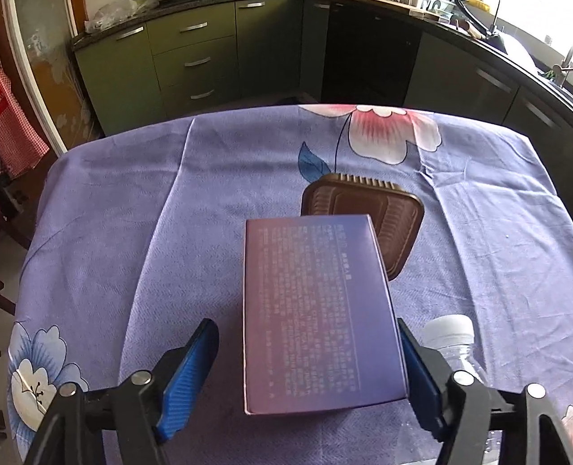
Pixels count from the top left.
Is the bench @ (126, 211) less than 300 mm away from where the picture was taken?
Yes.

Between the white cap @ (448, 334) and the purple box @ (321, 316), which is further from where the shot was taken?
The white cap.

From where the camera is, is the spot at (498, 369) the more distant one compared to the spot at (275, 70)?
No.

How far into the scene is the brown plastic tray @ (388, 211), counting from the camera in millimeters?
146 mm.

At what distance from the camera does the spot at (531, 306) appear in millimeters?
160 mm.

